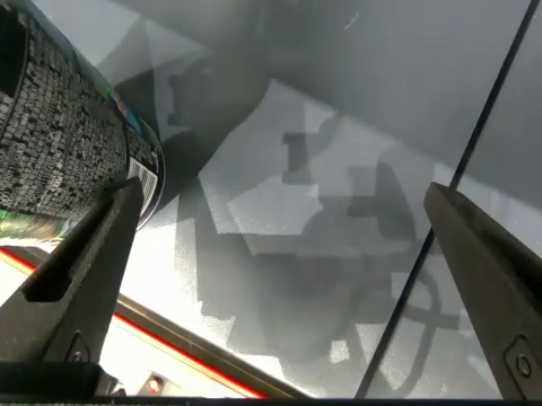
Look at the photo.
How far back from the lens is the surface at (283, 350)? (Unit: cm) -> 16.7 cm
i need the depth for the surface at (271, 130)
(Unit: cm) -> 19.1 cm
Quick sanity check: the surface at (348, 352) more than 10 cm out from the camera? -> yep
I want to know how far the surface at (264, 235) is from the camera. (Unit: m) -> 0.178 m
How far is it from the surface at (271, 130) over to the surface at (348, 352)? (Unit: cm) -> 11.2 cm
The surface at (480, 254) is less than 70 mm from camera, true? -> nope
